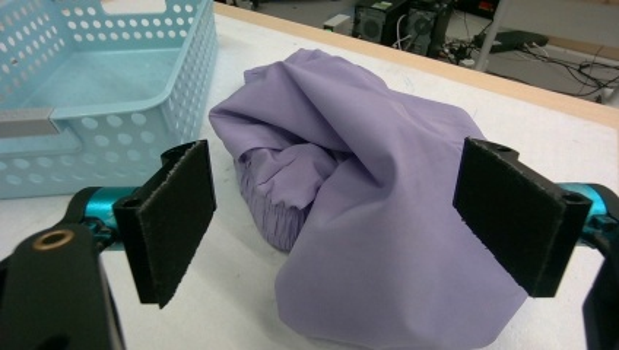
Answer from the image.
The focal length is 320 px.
Straight-line distance, the basket @ (110, 94) to the garment @ (365, 190): 33.5 centimetres.
The camera's distance to the garment @ (365, 190) comes out to 16.5 centimetres.
Relative to the camera, pixel (578, 276) sits at a depth of 20.6 centimetres.
The z-distance from the camera to the basket @ (110, 94) is 35.8 centimetres.
Of pixel (186, 139) and pixel (335, 185), the camera is farther from pixel (186, 139).
When pixel (443, 328) and pixel (145, 288) are compared by camera distance, the farther is pixel (443, 328).
Looking through the camera, pixel (413, 228) is about 14.4 centimetres away.
The range from the camera to pixel (403, 165) is 14.7 centimetres.
